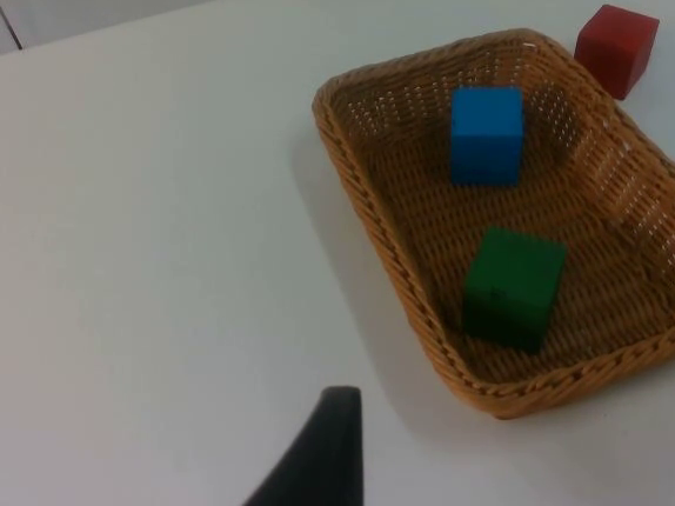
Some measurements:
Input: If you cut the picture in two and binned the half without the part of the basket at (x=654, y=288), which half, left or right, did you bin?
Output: left
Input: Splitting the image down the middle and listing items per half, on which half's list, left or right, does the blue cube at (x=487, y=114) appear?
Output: right
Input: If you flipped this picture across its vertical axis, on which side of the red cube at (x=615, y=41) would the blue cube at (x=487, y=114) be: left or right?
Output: right
